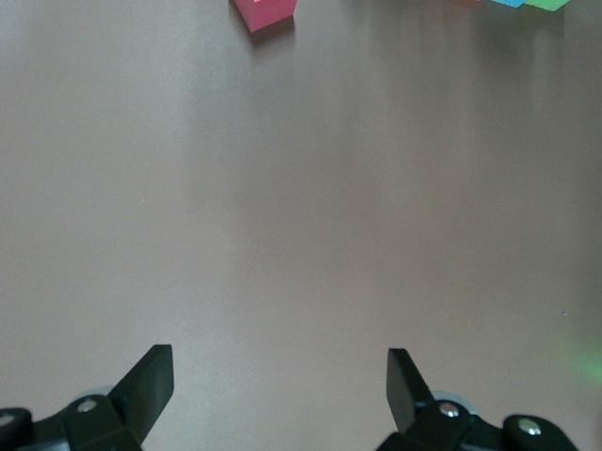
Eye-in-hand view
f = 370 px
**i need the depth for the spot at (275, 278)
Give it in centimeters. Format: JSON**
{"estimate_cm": 44.4}

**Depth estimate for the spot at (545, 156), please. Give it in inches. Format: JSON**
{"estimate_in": 20.8}

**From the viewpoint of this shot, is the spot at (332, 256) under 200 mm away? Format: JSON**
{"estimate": false}

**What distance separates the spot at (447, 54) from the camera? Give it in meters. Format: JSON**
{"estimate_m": 0.495}

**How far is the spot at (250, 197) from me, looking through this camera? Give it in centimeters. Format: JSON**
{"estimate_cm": 43.8}

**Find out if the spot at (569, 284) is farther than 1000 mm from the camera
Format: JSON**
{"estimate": false}

